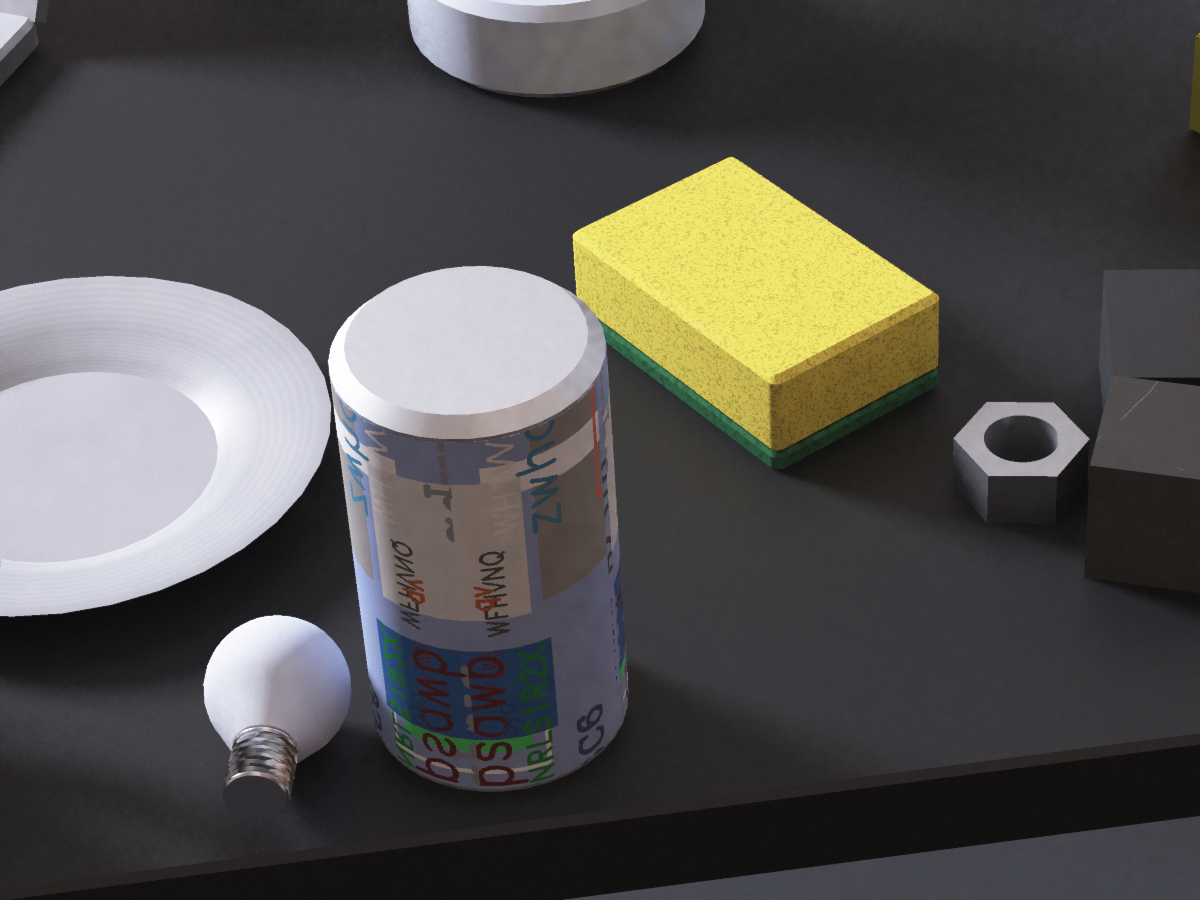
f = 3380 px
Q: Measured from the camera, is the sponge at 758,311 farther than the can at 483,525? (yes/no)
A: Yes
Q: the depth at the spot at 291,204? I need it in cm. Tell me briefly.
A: It's roughly 106.1 cm from the lens.
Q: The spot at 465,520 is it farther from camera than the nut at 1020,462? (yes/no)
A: No
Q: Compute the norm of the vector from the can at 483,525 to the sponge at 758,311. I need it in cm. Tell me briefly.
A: roughly 18.1 cm
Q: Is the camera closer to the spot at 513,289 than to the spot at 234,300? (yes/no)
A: Yes
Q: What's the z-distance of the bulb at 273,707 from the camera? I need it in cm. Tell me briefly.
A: 84.0 cm.
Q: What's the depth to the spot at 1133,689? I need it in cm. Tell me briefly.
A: The depth is 87.2 cm.
